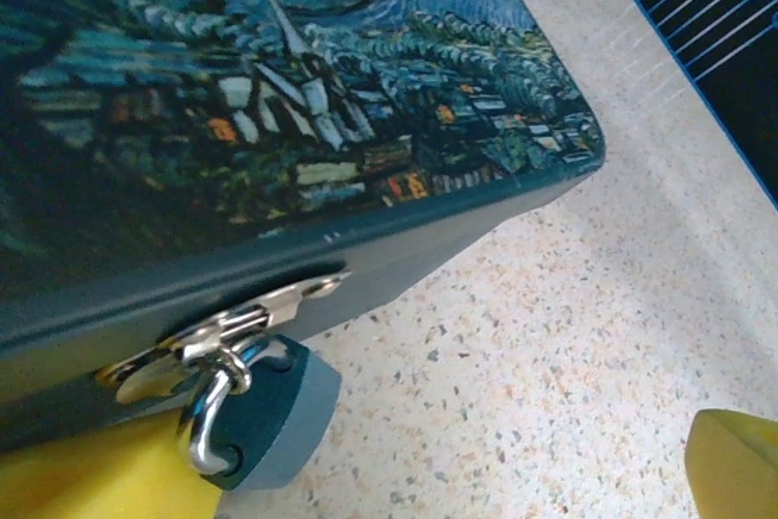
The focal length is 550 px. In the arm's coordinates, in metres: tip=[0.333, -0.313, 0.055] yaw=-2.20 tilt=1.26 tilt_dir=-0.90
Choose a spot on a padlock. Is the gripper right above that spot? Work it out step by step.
Padlock: at (273, 413)
Spot straight below the gripper: (329, 489)
Error right in the image ≈ -0.029 m
Error up in the image ≈ -0.001 m
Image right, in the arm's axes = (cos(yaw), sin(yaw)) = (cos(-2.20), sin(-2.20)) = (-0.589, -0.808)
Image up, in the arm's axes = (-sin(yaw), cos(yaw)) = (0.808, -0.589)
Move = error right × image right + error up × image up = -0.029 × (-0.589, -0.808) + (-0.001) × (0.808, -0.589) = (0.016, 0.024) m
New position = tip + move = (0.333, -0.313) + (0.016, 0.024) = (0.349, -0.289) m
Distance to move = √(0.016² + 0.024²) = 0.029 m
Lined up (within 0.02 m)? 0.029 ≥ 0.02, so no
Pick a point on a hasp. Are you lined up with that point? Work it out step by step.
Hasp: at (225, 329)
Spot straight below the gripper: (329, 489)
Error right in the image ≈ -0.044 m
Error up in the image ≈ 0.001 m
Image right, in the arm's axes = (cos(yaw), sin(yaw)) = (cos(-2.20), sin(-2.20)) = (-0.589, -0.808)
Image up, in the arm's axes = (-sin(yaw), cos(yaw)) = (0.808, -0.589)
Move = error right × image right + error up × image up = -0.044 × (-0.589, -0.808) + 0.001 × (0.808, -0.589) = (0.027, 0.035) m
New position = tip + move = (0.333, -0.313) + (0.027, 0.035) = (0.360, -0.278) m
Distance to move = √(0.027² + 0.035²) = 0.044 m
Lined up (within 0.02 m)? 0.044 ≥ 0.02, so no
